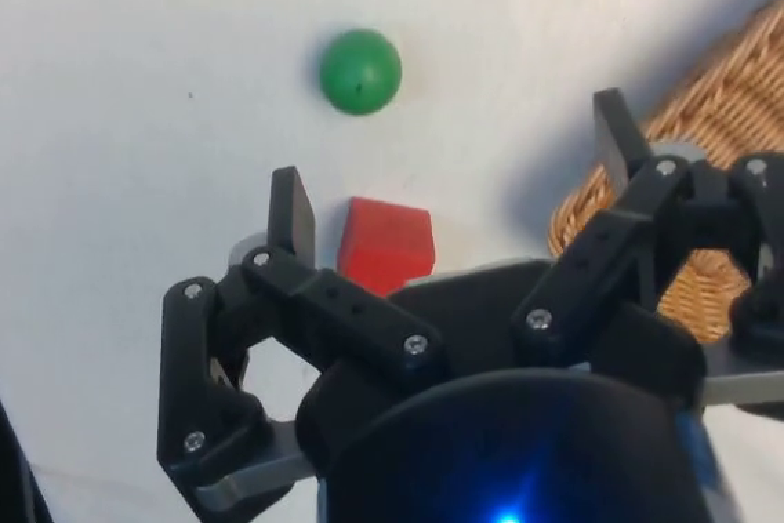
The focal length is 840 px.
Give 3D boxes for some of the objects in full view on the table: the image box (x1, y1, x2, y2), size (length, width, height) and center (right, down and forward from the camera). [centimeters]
green ball: [320, 29, 402, 115]; [3.9, 3.6, 4.2]; [-1.6, -10.4, 44.0] cm

